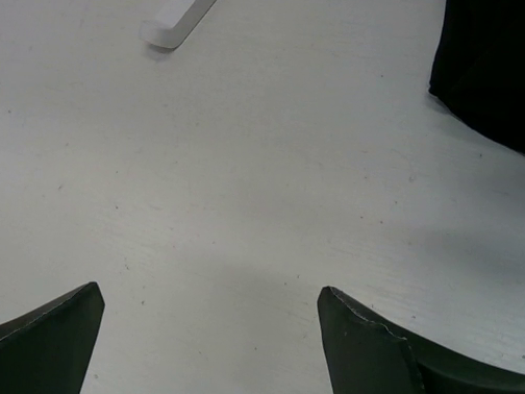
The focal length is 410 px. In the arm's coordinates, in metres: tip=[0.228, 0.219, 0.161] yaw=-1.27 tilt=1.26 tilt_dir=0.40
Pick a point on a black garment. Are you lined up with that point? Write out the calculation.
Black garment: pixel (495, 70)
Where the gripper would land if lowered straight down: (279, 347)
Offset right in the picture ~ 0.146 m
Offset up in the picture ~ 0.150 m
Picture right, in the arm's axes = (cos(yaw), sin(yaw)) = (cos(-1.27), sin(-1.27)) = (0.296, -0.955)
Picture up, in the arm's axes = (-sin(yaw), cos(yaw)) = (0.955, 0.296)
Move = offset right * picture right + offset up * picture up = 0.146 * (0.296, -0.955) + 0.150 * (0.955, 0.296) = (0.186, -0.095) m
Target = tip + move = (0.228, 0.219) + (0.186, -0.095) = (0.414, 0.124) m
Distance to move = sqrt(0.186**2 + (-0.095)**2) = 0.209 m
Lined up (within 0.02 m)? 0.209 >= 0.02, so no
